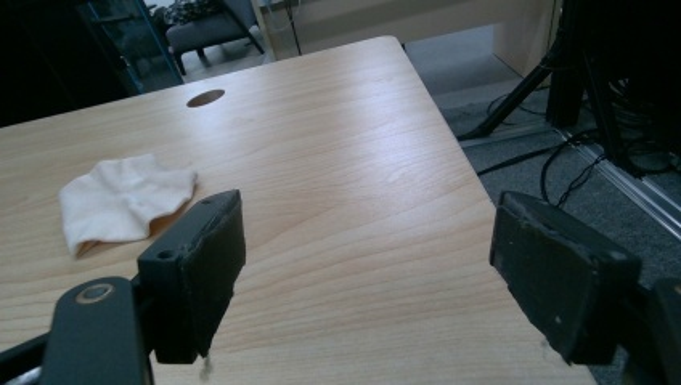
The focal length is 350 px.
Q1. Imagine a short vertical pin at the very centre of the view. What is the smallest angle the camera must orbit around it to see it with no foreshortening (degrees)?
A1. 37°

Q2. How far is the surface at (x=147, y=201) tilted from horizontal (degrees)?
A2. 18°

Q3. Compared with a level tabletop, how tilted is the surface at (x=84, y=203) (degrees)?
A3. 16°

